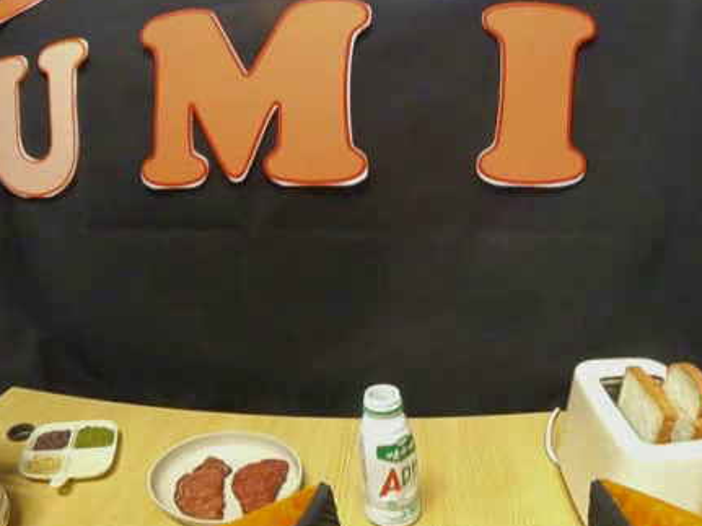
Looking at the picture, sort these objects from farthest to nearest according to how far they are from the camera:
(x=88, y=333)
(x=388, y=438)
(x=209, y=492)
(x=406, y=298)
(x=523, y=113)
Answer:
(x=88, y=333), (x=406, y=298), (x=523, y=113), (x=209, y=492), (x=388, y=438)

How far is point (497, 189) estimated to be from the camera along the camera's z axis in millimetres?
724

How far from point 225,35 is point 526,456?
2.677ft

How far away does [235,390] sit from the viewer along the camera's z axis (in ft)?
2.912

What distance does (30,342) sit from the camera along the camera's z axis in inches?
37.31

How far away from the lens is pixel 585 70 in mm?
656

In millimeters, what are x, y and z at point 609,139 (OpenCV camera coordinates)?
(372, -210, 677)

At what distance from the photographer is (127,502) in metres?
0.593

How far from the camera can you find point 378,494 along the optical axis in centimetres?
50.5

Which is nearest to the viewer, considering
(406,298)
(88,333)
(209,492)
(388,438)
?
(388,438)

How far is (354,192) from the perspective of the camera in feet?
2.484

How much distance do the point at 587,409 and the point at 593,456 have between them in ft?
0.197

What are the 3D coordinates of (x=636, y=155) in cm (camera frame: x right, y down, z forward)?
(41.6, -18.5, 67.6)

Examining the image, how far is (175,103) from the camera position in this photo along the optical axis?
75.9 centimetres

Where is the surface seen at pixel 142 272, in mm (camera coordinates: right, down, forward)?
(-362, 19, 851)

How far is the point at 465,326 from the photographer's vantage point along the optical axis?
2.585ft

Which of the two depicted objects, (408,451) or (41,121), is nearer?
(408,451)

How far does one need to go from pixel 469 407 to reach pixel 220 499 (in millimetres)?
445

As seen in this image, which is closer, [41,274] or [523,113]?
[523,113]

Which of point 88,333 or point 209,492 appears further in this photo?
point 88,333

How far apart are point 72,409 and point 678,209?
1.138 m

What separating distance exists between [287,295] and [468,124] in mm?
402

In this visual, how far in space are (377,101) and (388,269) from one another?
281 millimetres
